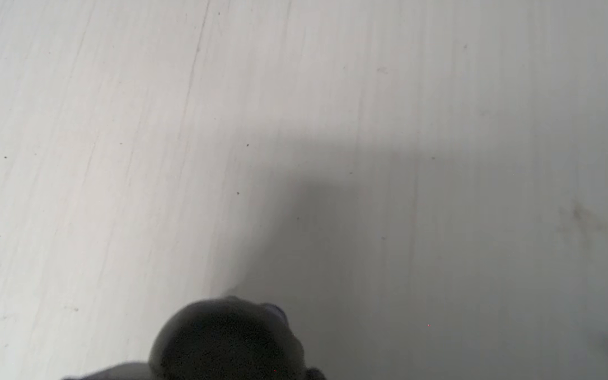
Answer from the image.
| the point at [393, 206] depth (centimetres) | 13.8 |
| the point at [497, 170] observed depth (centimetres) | 14.3 |
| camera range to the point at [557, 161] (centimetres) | 14.5 |
